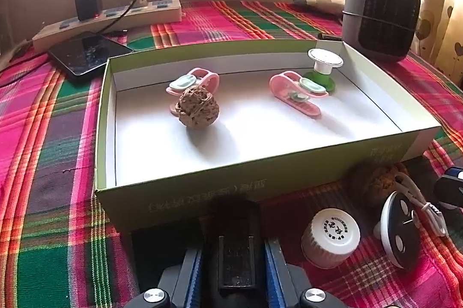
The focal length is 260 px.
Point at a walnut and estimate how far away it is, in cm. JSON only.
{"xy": [195, 107], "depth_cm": 16.5}
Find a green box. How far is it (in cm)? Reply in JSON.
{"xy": [276, 143], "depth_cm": 18.2}
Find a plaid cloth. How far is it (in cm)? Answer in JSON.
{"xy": [17, 242], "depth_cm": 11.9}
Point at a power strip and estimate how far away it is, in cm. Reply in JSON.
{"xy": [165, 10], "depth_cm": 34.0}
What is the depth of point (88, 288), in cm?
11.1
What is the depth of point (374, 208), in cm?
13.9
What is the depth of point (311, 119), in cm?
20.3
